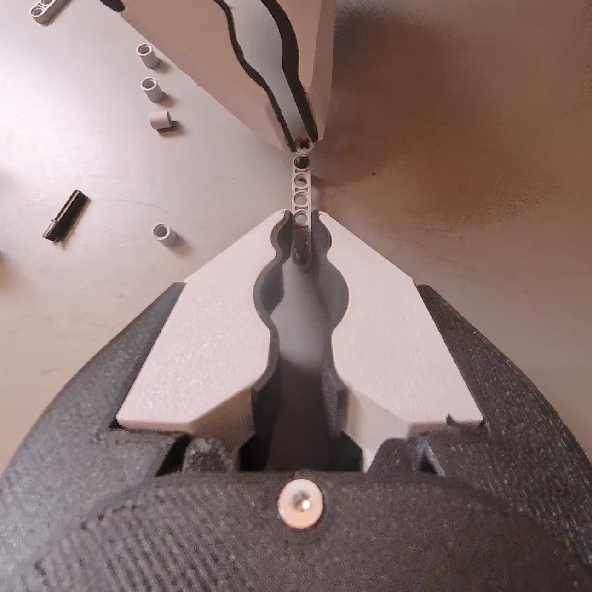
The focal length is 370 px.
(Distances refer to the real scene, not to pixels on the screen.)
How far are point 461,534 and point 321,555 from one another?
0.018m

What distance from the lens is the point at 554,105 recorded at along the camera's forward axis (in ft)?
0.519

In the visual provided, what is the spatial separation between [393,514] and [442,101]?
17.0 centimetres

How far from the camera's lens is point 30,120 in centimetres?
16.7

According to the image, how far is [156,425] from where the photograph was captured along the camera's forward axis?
6.8 centimetres

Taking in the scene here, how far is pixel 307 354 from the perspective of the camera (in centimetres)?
14.5

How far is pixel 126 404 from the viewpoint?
0.071 metres

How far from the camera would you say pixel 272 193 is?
0.157m

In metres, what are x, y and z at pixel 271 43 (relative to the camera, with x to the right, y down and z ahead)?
(-0.012, -0.127, 0.168)

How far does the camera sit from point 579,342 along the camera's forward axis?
142 mm

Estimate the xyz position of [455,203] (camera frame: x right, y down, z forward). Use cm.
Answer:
(6.8, -4.1, 15.3)

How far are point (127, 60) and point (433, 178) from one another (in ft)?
0.519

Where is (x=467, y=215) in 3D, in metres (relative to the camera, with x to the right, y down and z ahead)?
(0.073, -0.036, 0.152)

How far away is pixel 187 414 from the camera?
0.069 m

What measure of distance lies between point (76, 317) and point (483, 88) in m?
0.205

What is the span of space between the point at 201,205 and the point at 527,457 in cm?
13.9

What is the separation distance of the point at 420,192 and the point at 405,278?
0.241ft

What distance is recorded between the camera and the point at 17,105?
16.8 cm
